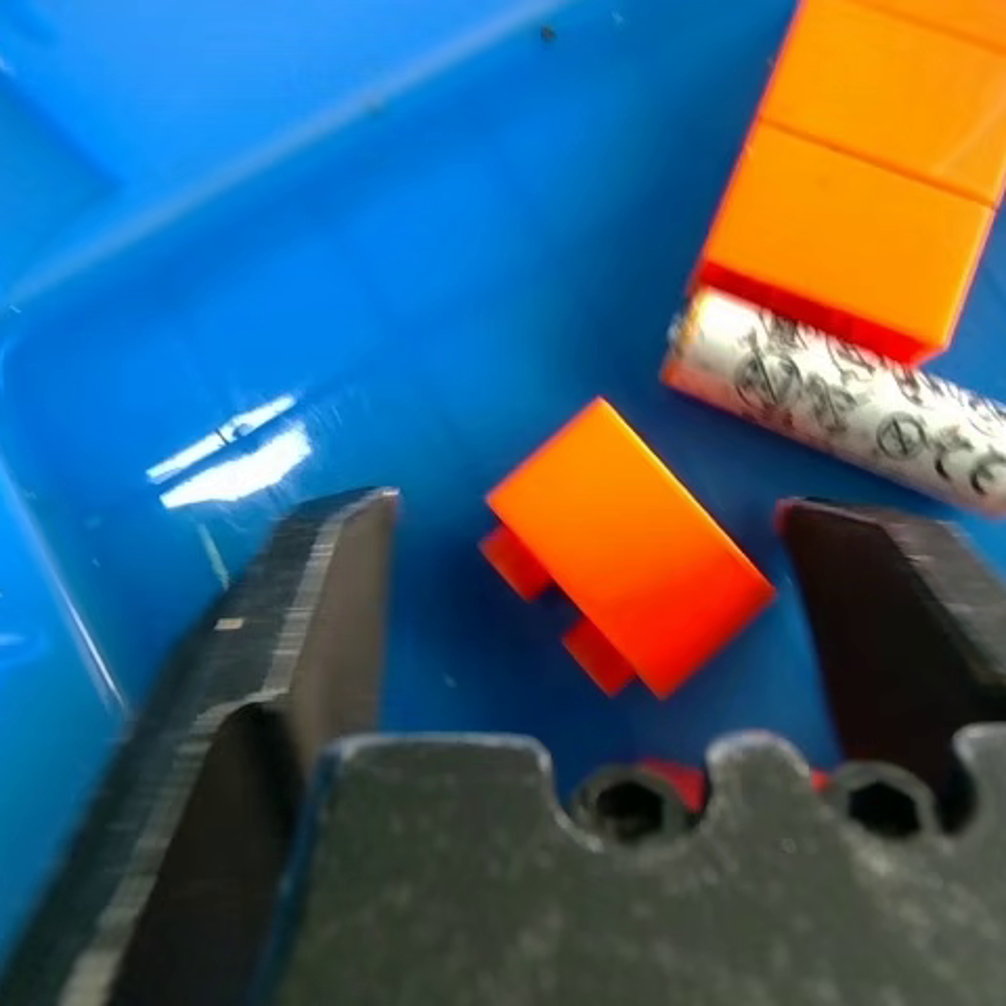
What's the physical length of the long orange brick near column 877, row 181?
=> I make the long orange brick near column 877, row 181 about 3.1 cm.
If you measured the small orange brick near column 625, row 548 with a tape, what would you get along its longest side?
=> Around 3.1 cm long.
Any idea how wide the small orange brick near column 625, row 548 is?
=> 1.9 cm
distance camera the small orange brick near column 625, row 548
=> It's roughly 9.7 cm from the lens.
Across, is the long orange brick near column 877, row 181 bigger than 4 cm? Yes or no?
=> No
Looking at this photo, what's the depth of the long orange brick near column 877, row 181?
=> Estimated at 10.0 cm.
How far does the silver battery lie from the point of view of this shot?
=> Its depth is about 10.0 cm.
